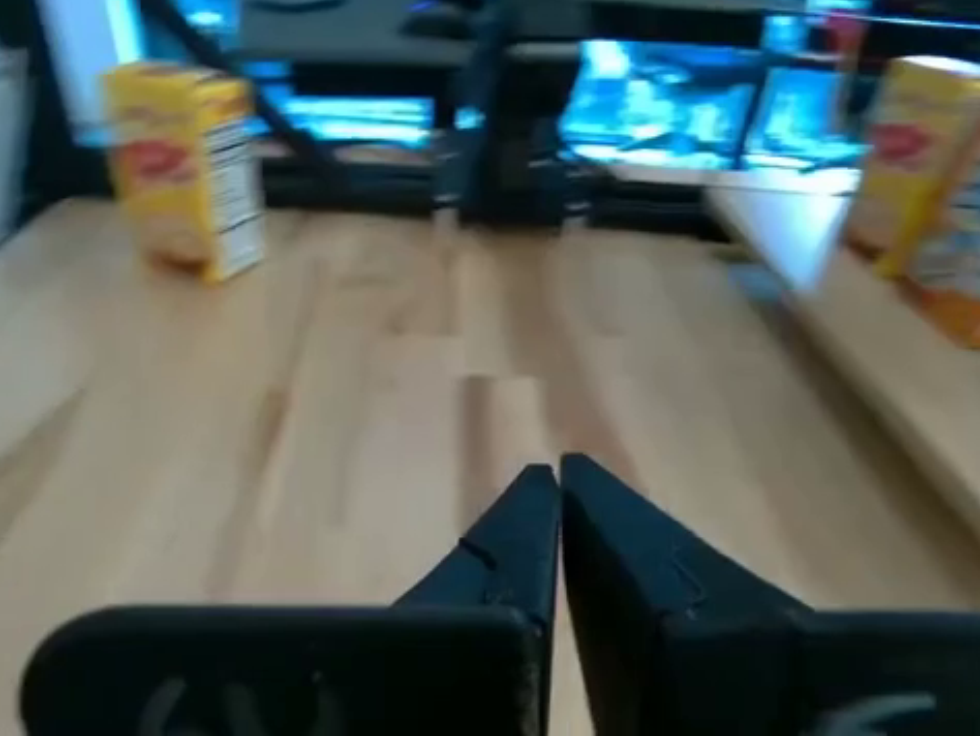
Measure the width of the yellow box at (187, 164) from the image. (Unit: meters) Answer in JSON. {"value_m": 0.093}
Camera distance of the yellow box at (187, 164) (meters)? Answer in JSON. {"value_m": 0.400}
